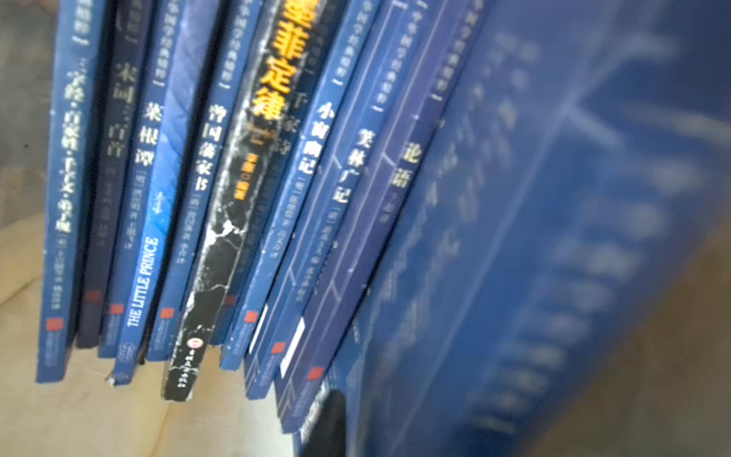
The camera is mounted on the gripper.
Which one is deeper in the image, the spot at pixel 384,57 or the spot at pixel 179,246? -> The spot at pixel 179,246
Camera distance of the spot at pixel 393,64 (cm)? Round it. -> About 10 cm
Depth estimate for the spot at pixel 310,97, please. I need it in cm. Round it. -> About 11 cm
